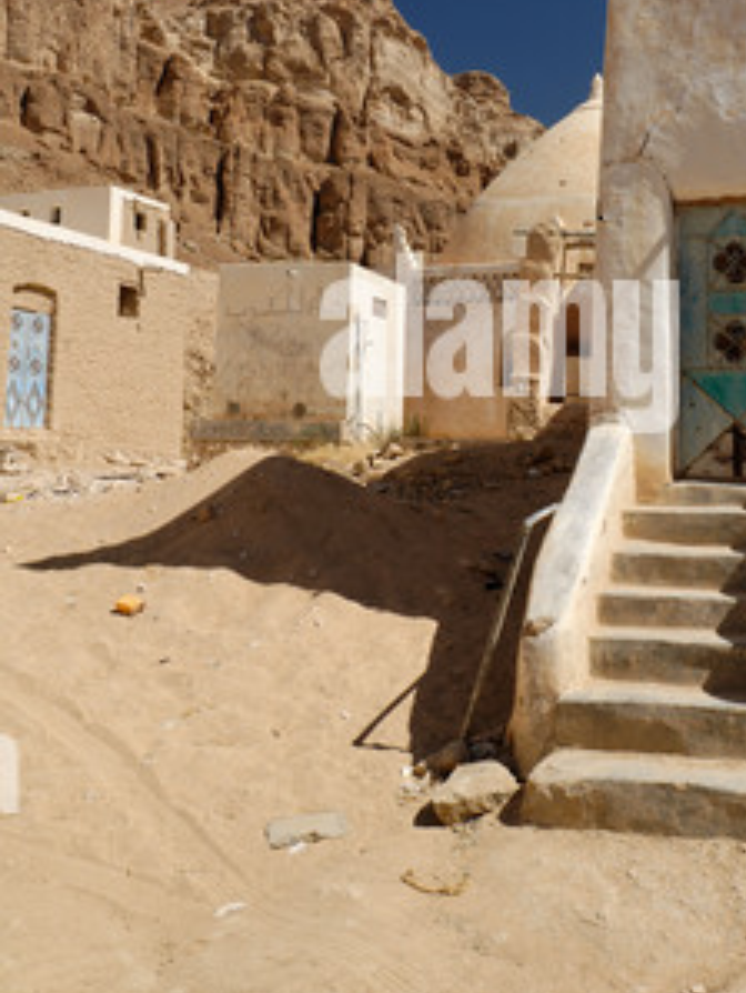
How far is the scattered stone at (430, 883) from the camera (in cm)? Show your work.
Opposite edges: (400, 880), (466, 885)
True span ≈ 23.4 cm
Apparent span = √((466 − 400)² + (885 − 880)²) = 66 px
Focal length ≈ 1020 px
Depth = focal length × true span / apparent span = 1020 × 23.4 / 66 = 361.6 cm
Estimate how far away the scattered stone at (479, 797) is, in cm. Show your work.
Opposite edges: (430, 806), (516, 778)
True span ≈ 36.5 cm
Apparent span = √((516 − 430)² + (806 − 778)²) = 90 px
Depth = focal length × true span / apparent span = 1020 × 36.5 / 90 = 413.7 cm
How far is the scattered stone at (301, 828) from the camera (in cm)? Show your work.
Opposite edges: (265, 839), (346, 821)
True span ≈ 33.5 cm
Apparent span = √((346 − 265)² + (839 − 821)²) = 83 px
Depth = focal length × true span / apparent span = 1020 × 33.5 / 83 = 411.7 cm
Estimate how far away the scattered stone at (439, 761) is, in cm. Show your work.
Opposite edges: (415, 777), (466, 743)
True span ≈ 27.7 cm
Apparent span = √((466 − 415)² + (777 − 743)²) = 61 px
Depth = focal length × true span / apparent span = 1020 × 27.7 / 61 = 463.2 cm
